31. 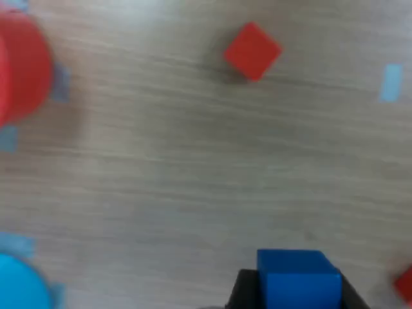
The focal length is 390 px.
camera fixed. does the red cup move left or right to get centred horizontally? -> right
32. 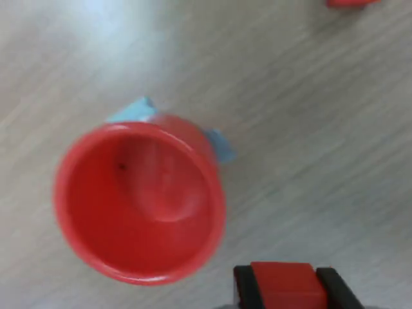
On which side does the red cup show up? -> left
